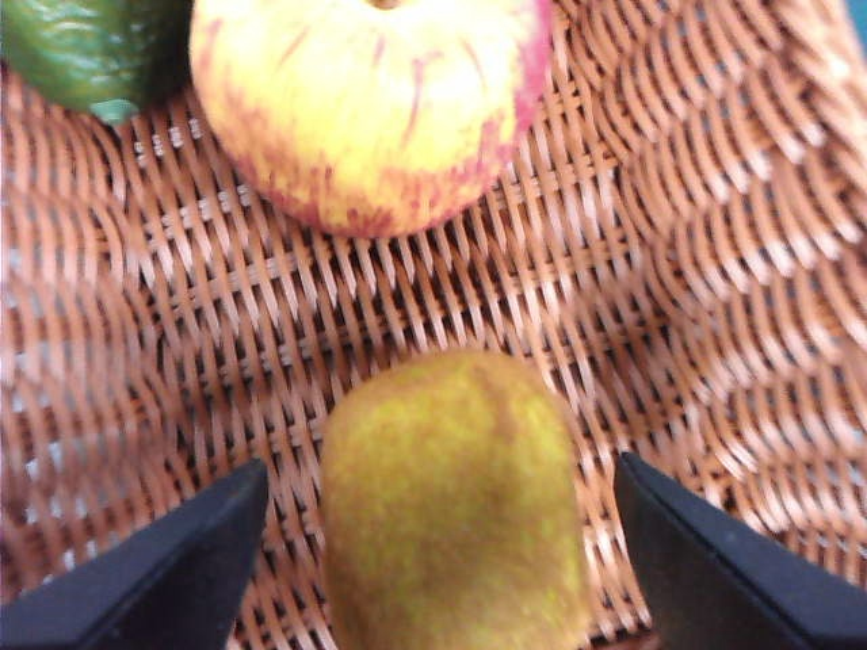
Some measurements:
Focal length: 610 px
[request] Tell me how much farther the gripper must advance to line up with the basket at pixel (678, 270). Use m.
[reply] Approx. 0.049m.
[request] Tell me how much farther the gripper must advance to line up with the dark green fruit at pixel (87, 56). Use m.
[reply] Approx. 0.036m.
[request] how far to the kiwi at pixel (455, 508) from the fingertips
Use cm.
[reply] I estimate 1.3cm.
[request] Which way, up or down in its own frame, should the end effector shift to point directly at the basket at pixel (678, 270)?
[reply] It's up in the gripper's frame.
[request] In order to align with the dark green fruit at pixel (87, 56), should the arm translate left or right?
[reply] Left, as far as I can tell.
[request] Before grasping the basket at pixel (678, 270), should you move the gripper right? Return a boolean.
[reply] True
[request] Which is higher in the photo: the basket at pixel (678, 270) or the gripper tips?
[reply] The basket at pixel (678, 270) is higher in the photo.
